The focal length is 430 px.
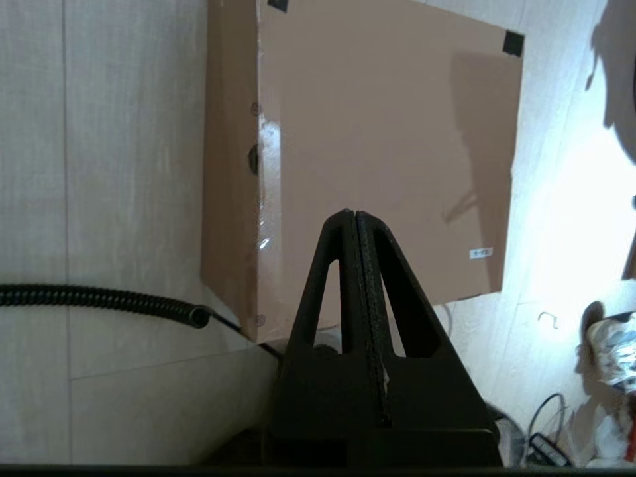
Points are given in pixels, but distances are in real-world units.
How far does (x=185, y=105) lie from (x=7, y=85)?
15.1 cm

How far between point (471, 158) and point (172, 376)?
0.436 meters

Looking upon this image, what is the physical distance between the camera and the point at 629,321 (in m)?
1.039

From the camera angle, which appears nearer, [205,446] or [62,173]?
[62,173]

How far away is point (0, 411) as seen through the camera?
0.431 metres

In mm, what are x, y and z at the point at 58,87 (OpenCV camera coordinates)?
(-234, -136, 387)

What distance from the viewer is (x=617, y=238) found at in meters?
1.038

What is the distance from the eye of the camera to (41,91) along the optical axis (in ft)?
1.249

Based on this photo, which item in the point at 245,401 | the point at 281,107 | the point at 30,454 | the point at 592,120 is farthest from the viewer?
the point at 592,120

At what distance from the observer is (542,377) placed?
1.029m

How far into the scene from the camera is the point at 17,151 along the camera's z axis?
15.09 inches

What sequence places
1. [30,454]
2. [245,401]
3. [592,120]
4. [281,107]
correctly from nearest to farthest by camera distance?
1. [281,107]
2. [30,454]
3. [245,401]
4. [592,120]

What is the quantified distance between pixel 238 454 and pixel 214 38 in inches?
19.34

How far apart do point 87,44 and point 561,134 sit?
2.563 feet

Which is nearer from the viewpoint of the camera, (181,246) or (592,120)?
(181,246)

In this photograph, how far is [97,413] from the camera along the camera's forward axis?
48.4cm

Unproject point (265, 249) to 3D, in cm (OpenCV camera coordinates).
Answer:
(-4.5, 0.9, 36.2)

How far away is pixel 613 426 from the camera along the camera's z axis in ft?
4.559

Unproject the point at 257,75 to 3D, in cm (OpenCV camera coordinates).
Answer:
(-4.8, -12.8, 34.0)

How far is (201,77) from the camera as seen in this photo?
447mm

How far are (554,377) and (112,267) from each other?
1.063 meters

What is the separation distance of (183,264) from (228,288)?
10.1cm

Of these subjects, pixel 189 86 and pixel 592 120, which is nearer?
pixel 189 86
